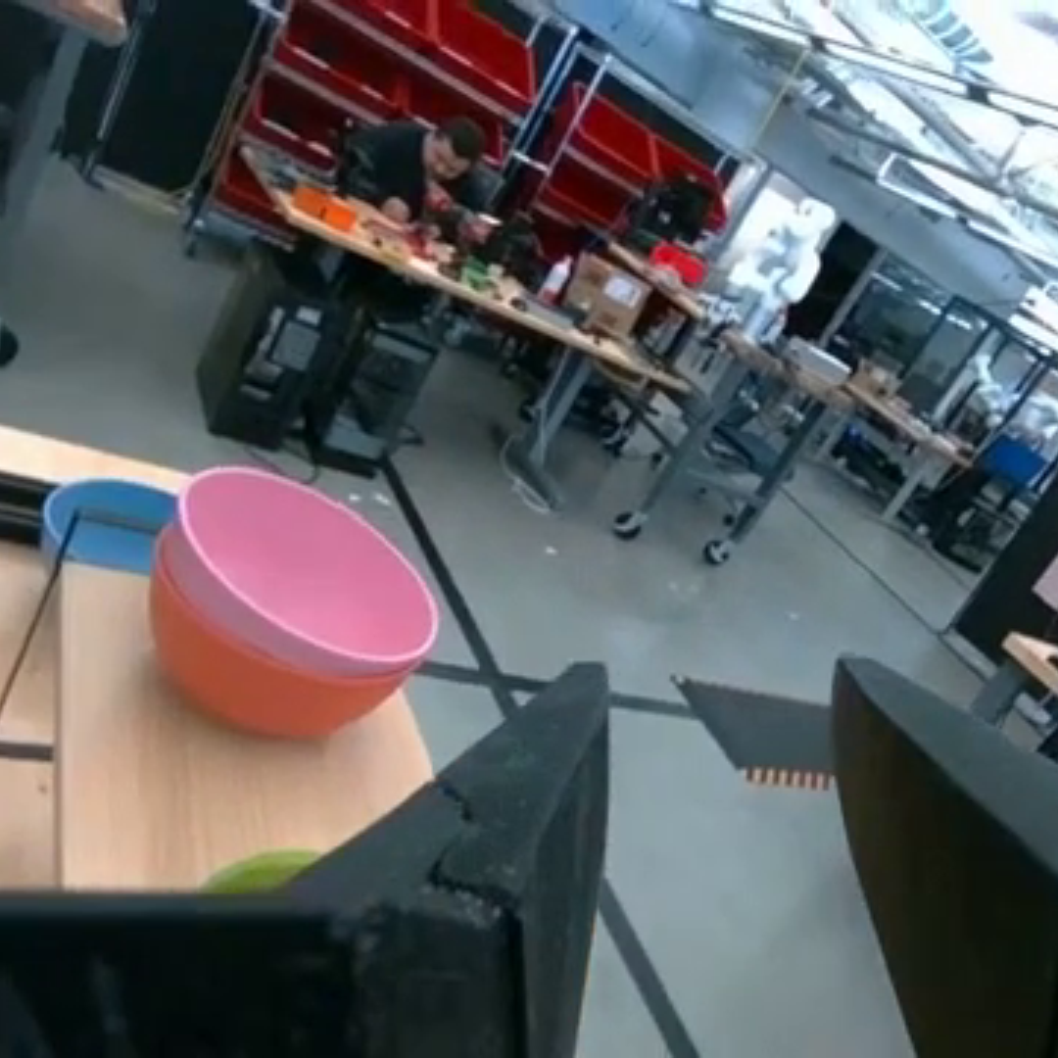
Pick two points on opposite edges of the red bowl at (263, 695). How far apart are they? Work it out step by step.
Physical size ≈ 11.5 cm
Edges: (150, 603), (355, 718)
Apparent size = √((355 − 150)² + (718 − 603)²) = 235 px
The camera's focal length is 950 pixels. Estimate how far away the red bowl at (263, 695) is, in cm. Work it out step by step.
Distance = focal length × physical size / apparent size = 950 × 11.5 / 235 = 46.5 cm
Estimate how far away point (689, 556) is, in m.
4.259
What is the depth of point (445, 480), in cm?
358.4
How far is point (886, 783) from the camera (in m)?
0.088
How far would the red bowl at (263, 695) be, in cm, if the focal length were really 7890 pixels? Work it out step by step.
Distance = focal length × physical size / apparent size = 7890 × 11.5 / 235 = 386.1 cm
